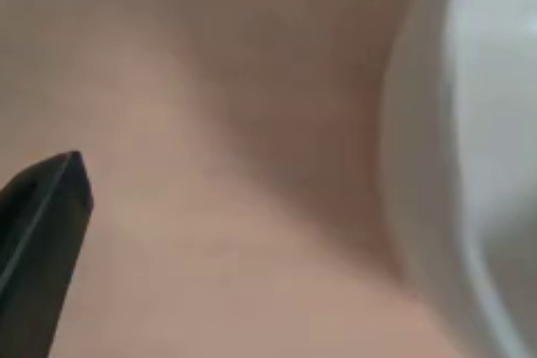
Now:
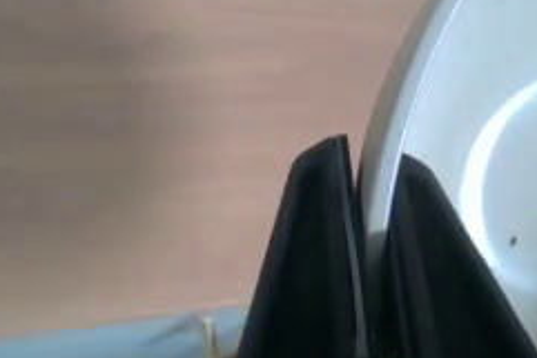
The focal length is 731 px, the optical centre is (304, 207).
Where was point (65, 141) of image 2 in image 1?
[319, 249]
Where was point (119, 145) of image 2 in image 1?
[386, 259]
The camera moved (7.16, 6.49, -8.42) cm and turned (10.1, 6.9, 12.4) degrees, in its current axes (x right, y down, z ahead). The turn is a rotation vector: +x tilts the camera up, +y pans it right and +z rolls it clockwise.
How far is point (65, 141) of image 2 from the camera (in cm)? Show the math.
Match in image 1: (319, 249)
Lens distortion: small
Corrected for the turn = (319, 249) rotated by (-10.1, -6.9, -12.4) degrees = (254, 386)
Disparity in y = 386 - 141 = 245 px
Pixels from centre = 386 - 207 = 179 px
Depth = (focal length * move down - pixels from centre * move ahead) / disparity = (731 * 6.49 - 179 * (-8.42)) / 245 = (4744.19 - (-1507.18)) / 245 = 6251.37 / 245 = 25.5 cm
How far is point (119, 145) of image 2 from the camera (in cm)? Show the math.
Match in image 1: (386, 259)
Lens distortion: small
Corrected for the turn = (386, 259) rotated by (-10.1, -6.9, -12.4) degrees = (323, 380)
Disparity in y = 380 - 145 = 235 px
Pixels from centre = 380 - 207 = 173 px
Depth = (focal length * move down - pixels from centre * move ahead) / disparity = (731 * 6.49 - 173 * (-8.42)) / 235 = (4744.19 - (-1456.66)) / 235 = 6200.85 / 235 = 26.4 cm
